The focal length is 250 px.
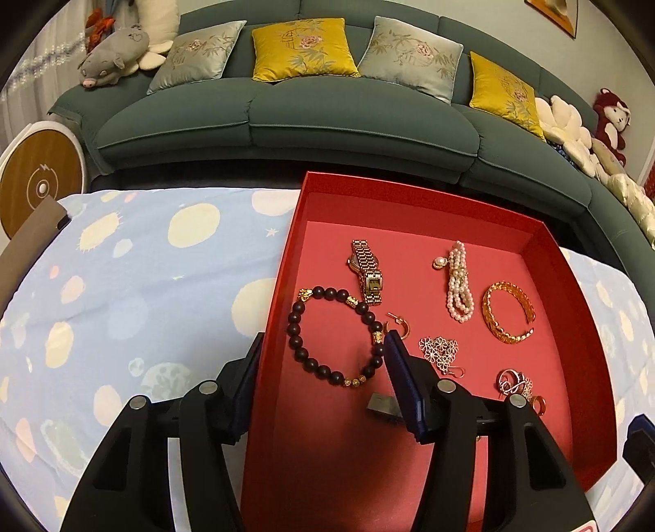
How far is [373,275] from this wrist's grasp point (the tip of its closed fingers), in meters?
0.06

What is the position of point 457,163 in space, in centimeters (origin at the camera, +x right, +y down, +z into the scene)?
(39.7, -34.7, 66.1)

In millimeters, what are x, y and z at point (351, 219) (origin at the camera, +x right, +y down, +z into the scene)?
(19, -47, 209)

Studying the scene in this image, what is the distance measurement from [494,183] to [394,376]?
866mm

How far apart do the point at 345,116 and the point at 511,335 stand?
0.65 m

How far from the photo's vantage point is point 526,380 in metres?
0.14

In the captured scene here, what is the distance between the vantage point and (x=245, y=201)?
228 millimetres

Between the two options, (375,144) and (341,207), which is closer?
(341,207)

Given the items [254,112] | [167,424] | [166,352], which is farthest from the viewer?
[254,112]

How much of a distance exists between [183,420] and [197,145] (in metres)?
0.83

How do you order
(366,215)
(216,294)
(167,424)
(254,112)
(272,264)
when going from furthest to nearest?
1. (254,112)
2. (366,215)
3. (272,264)
4. (216,294)
5. (167,424)

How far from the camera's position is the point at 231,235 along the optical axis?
19.9 centimetres

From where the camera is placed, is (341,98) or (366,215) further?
(341,98)

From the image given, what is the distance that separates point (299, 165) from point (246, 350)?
913 mm

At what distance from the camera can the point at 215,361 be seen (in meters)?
0.14

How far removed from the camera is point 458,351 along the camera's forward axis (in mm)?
151

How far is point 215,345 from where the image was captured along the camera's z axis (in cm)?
14.2

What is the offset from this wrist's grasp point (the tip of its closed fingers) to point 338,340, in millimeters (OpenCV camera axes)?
(6, 5, 20)

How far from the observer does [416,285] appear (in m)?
0.18

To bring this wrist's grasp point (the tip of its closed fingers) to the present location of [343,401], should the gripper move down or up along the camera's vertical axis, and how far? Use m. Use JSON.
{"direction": "down", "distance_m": 0.035}

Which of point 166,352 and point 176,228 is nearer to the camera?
point 166,352

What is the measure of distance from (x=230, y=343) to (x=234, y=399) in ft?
0.25

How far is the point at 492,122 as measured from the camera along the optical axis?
2.189 feet

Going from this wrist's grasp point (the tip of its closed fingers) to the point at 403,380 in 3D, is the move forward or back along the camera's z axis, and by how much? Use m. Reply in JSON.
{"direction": "back", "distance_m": 0.044}

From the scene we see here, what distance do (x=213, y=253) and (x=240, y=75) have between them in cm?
110.1

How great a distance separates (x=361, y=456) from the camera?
0.11m

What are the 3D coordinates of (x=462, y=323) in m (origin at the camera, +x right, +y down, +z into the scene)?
(0.097, 0.036, 0.164)
